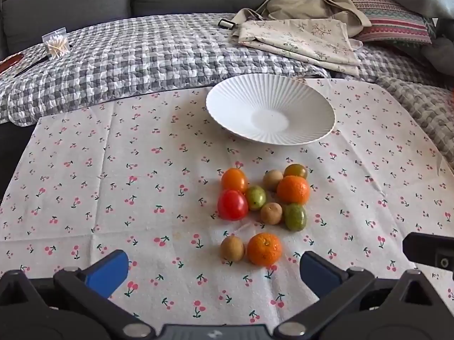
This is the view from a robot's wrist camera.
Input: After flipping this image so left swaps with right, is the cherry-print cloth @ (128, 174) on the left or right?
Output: right
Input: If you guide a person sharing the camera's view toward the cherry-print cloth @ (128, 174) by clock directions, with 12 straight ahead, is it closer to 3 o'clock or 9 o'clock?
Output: 9 o'clock
